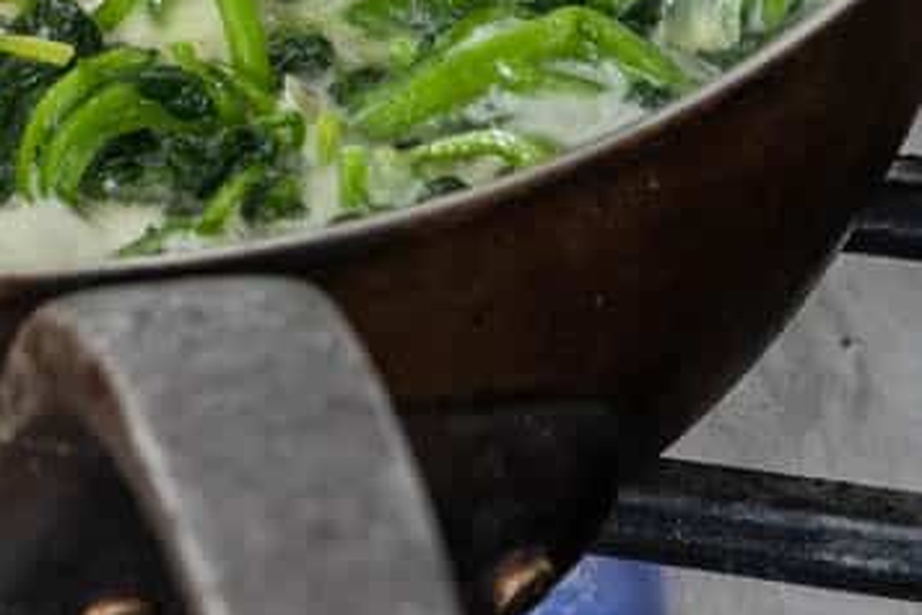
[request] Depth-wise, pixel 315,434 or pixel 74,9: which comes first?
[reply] pixel 315,434
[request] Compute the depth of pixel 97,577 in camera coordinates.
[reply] 0.514 metres
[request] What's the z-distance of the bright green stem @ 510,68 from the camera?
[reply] 0.632 metres
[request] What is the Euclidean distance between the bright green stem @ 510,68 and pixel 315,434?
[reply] 0.176 metres
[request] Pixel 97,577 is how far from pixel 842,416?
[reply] 0.193 metres
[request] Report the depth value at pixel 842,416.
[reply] 0.680 metres
